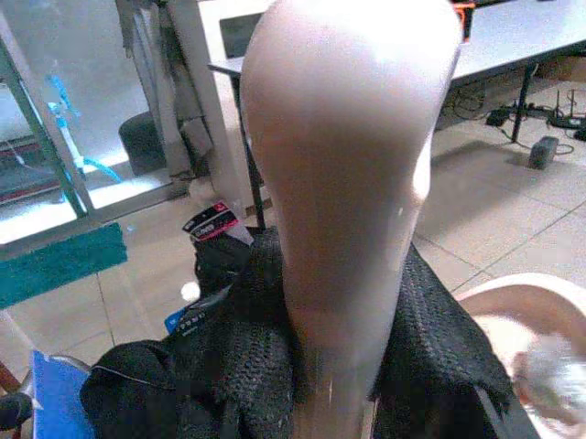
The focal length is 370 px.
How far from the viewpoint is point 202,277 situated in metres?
0.919

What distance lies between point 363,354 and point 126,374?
25.02 inches

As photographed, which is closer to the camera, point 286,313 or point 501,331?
point 286,313

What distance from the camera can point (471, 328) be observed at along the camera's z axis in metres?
0.061

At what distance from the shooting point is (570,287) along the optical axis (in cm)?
49.7

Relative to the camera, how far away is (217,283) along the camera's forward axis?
0.880 meters

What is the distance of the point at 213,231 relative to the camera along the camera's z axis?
0.938m

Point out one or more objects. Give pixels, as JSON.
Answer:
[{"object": "broom handle", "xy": [348, 165]}]

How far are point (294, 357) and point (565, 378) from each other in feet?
1.882

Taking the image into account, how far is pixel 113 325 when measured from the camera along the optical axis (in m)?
1.159

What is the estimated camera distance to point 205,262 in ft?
3.035

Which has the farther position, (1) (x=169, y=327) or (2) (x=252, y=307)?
(1) (x=169, y=327)

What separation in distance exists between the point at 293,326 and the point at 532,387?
1.911ft

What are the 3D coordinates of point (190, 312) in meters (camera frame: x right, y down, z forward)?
(-0.225, 0.197, 0.808)

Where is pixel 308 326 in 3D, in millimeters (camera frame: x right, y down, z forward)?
(2, 17, 59)

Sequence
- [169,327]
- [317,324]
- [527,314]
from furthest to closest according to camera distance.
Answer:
[169,327] > [527,314] > [317,324]

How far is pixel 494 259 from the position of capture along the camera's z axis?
1164mm

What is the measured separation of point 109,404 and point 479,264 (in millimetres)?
1036
